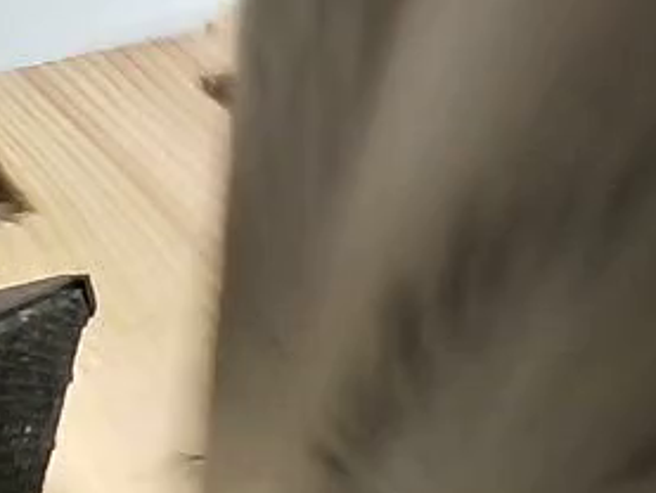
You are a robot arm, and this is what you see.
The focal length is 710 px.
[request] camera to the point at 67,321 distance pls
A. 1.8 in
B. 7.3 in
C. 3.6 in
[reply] C
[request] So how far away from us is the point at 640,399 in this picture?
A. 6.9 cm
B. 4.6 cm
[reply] A
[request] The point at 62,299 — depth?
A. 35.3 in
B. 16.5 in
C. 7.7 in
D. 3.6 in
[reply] D
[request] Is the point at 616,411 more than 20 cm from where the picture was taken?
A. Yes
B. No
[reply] B
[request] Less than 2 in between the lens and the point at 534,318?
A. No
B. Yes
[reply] A
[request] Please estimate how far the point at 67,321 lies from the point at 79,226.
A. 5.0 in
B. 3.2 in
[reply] B
